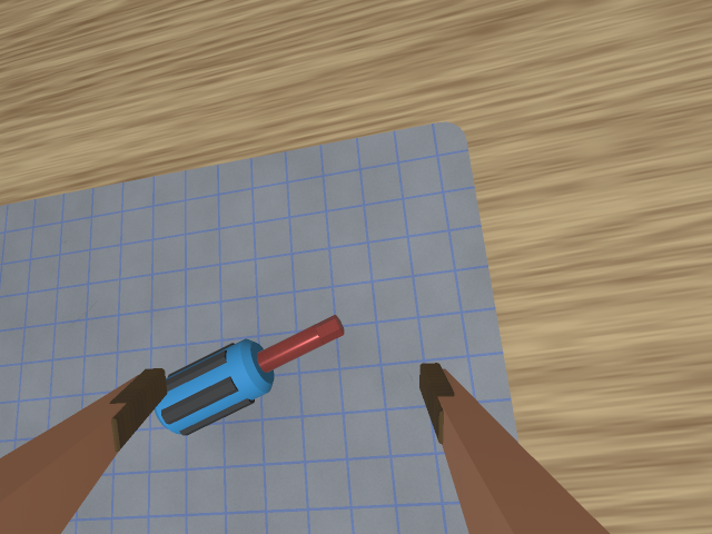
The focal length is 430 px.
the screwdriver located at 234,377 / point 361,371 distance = 5.6 centimetres
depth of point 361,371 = 19.7 centimetres
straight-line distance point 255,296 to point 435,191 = 10.2 centimetres
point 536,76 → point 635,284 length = 10.9 centimetres
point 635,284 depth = 18.4 centimetres
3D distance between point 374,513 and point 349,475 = 1.8 centimetres
